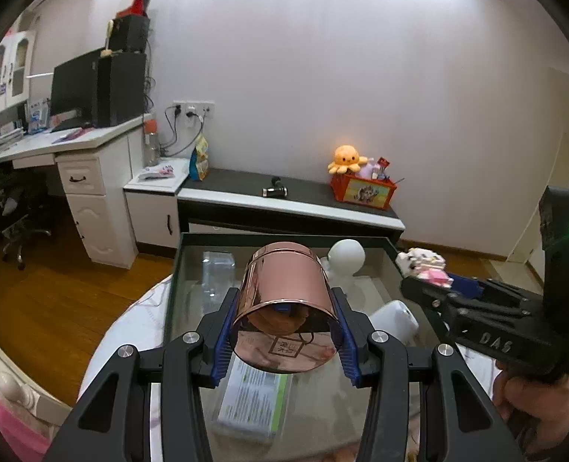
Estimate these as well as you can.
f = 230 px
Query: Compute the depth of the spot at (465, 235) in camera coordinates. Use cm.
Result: 166.7 cm
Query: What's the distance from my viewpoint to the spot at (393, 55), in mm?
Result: 891 mm
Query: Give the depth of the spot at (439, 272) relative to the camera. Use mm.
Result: 159 mm
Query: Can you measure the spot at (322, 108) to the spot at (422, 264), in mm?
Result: 1166 mm
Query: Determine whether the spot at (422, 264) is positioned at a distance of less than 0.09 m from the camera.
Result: No
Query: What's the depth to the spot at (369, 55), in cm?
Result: 90.9 cm
